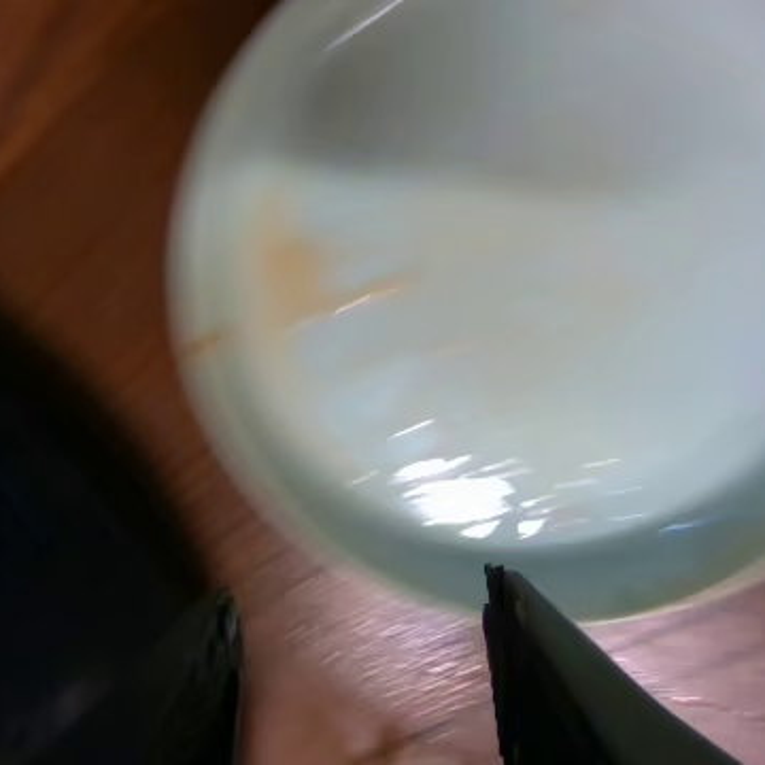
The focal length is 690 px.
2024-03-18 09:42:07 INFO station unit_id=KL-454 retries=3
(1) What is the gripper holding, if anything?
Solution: The gripper doesn't appear to be holding anything.
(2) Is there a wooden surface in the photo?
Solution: Yes, there is a brown wooden surface in view.
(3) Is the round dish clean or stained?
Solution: Stained with orange smears
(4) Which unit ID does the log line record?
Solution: The log line records unit ID KL-454.
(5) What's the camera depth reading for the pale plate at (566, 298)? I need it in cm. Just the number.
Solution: 19.4
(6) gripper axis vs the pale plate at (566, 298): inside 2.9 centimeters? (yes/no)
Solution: no
